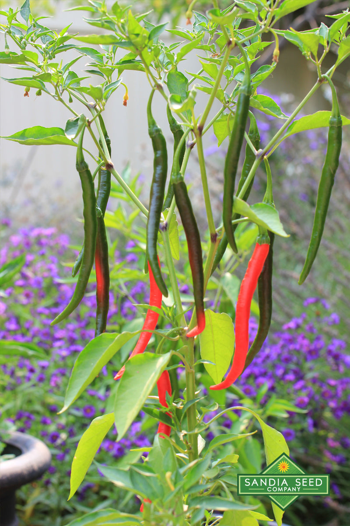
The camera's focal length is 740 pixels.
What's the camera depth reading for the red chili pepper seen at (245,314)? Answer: Somewhere near 56.9 cm.
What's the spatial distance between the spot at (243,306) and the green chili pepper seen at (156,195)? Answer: About 10.8 cm apart.
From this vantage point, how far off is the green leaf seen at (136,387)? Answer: Somewhere near 51.0 cm.
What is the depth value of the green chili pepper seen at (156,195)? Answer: Around 55.9 cm.
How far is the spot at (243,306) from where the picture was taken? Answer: Approximately 57.0 cm.
